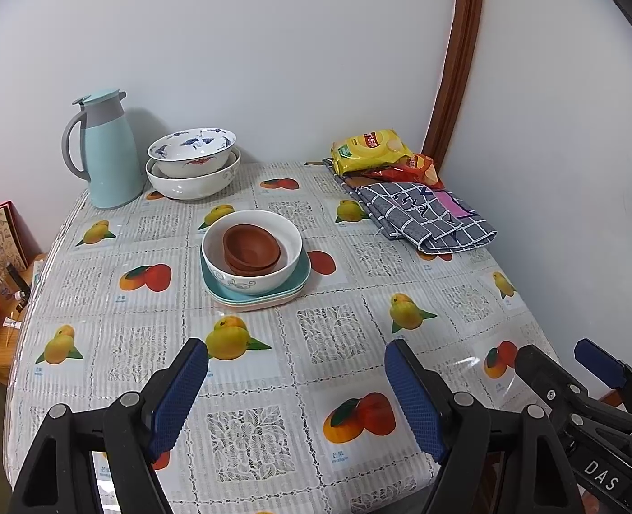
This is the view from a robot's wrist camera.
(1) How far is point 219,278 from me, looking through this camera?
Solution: 29.8 centimeters
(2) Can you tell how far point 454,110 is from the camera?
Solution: 66.1 centimeters
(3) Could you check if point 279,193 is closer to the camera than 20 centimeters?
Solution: no
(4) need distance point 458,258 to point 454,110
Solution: 48.2 centimeters
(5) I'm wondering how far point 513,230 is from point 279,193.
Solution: 57.8 centimeters
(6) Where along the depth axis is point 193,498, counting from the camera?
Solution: 16.6 centimeters
